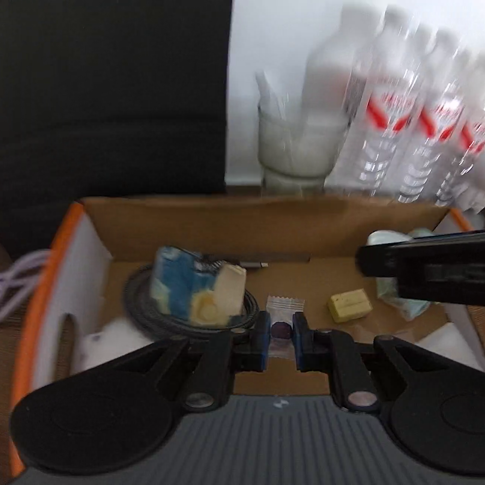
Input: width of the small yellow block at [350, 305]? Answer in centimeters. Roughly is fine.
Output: Just about 2 cm.
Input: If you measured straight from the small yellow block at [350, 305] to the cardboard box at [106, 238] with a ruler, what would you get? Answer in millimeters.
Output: Straight line: 198 mm.
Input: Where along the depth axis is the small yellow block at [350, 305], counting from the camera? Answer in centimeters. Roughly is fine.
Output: Looks like 21 cm.
